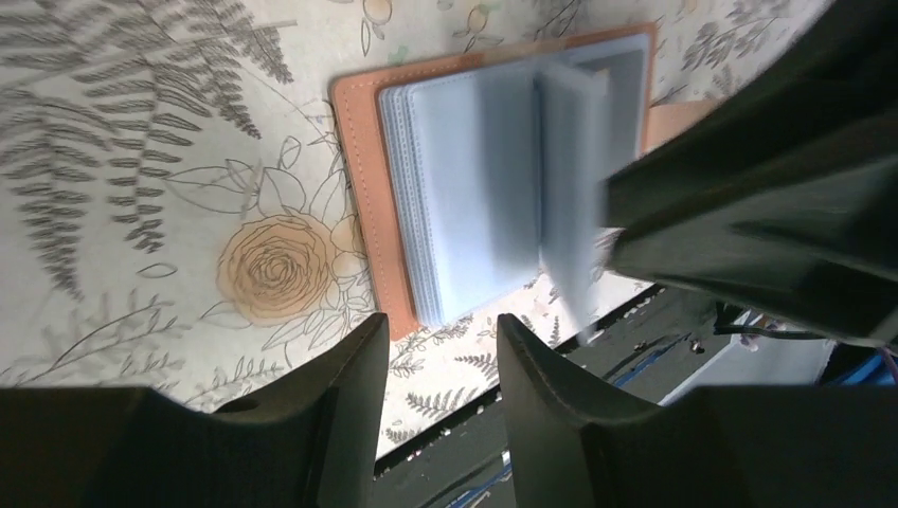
Sideways distance, fingertips to the card holder @ <509, 134>?
[1] right by 2.5cm
[2] left by 2.5cm
[1]
By how much should the gripper move forward to bring its tips level with the card holder @ <509, 134>?
[1] 3.9cm
[2] 6.9cm
[2]
